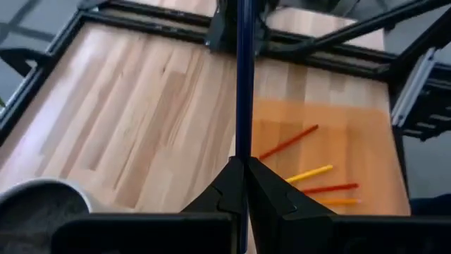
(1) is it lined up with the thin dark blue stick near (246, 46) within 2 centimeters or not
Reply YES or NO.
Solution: NO.
